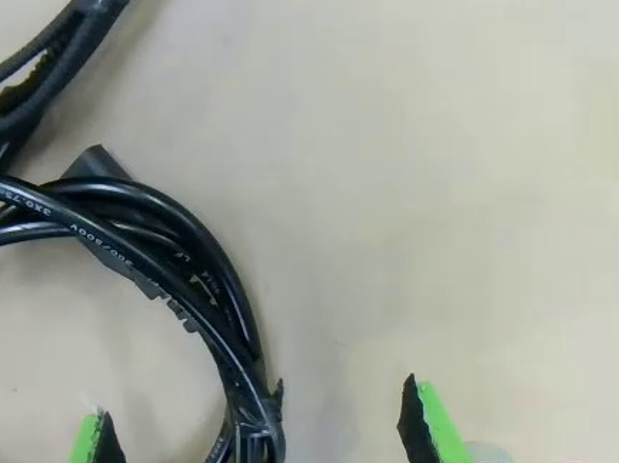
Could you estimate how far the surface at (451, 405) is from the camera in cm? 17.9
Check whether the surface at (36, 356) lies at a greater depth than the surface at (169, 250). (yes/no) Yes
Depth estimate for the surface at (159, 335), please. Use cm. 16.1
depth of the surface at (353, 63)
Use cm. 15.0
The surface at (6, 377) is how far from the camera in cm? 15.7
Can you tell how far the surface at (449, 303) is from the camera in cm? 17.0
